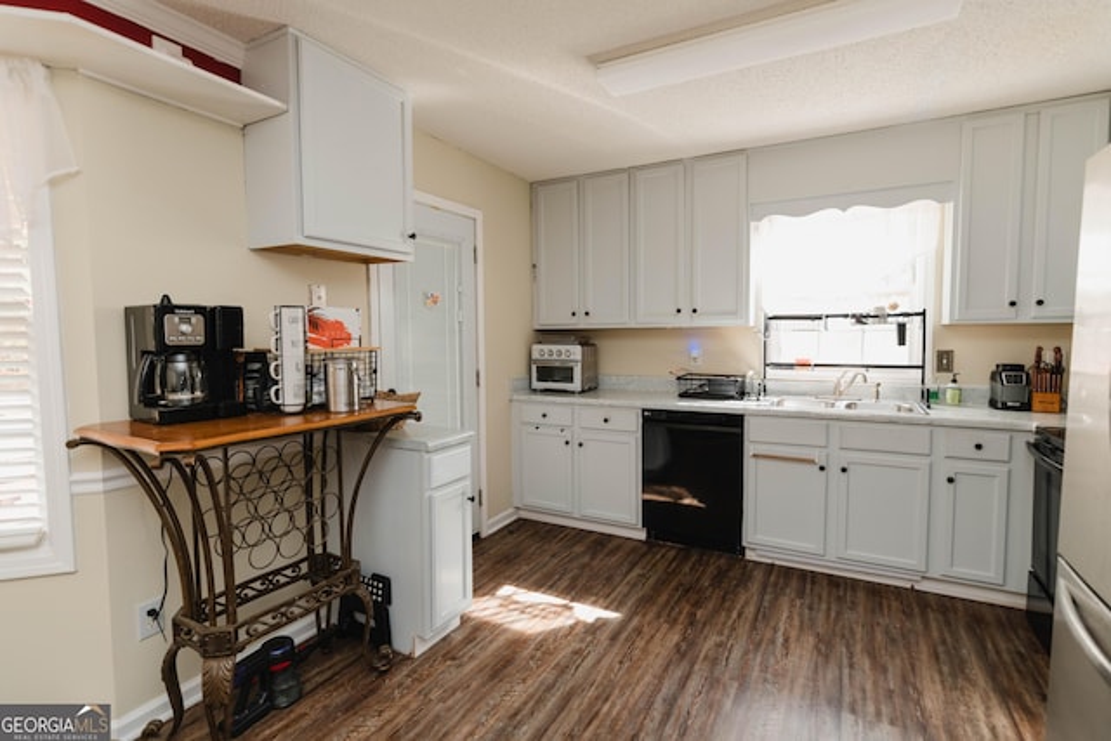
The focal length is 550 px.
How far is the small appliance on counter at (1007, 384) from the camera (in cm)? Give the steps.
Opposite edges: (1009, 363), (1009, 410)
Real span ~ 25.4 cm
Span in the image = 410 - 363 = 47 px
Distance = focal length * real span / span in the image = 550 * 25.4 / 47 = 297.2 cm
